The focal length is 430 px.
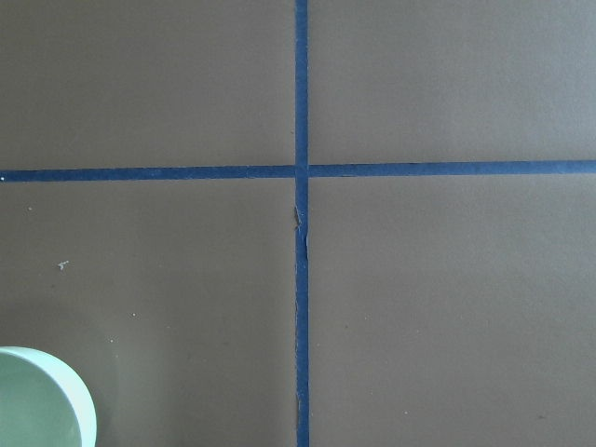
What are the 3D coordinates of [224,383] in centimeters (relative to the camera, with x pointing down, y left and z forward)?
(13.3, 6.0, 35.4)

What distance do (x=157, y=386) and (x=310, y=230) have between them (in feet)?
0.597

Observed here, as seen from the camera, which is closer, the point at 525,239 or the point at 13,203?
the point at 525,239

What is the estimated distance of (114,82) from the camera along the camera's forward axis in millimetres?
360

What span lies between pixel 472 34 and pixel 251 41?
0.586ft

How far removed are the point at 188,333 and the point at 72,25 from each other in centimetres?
27.8

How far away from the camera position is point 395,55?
0.348m

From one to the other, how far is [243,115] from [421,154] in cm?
14.8

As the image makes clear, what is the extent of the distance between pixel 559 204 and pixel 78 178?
393mm

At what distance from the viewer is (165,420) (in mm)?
356

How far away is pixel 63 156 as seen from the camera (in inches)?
14.25

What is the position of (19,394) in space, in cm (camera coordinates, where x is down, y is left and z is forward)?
(14.3, 23.2, 35.5)

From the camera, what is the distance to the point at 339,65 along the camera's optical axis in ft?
1.149

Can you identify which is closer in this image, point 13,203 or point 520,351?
point 520,351

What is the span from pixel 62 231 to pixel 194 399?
7.05 inches

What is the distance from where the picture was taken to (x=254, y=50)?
1.162 feet

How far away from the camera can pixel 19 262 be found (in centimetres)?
36.4

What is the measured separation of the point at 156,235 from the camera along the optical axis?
1.173 feet

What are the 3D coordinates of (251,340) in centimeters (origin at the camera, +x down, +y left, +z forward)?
(9.7, 3.8, 35.3)

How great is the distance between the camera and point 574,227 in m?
0.340
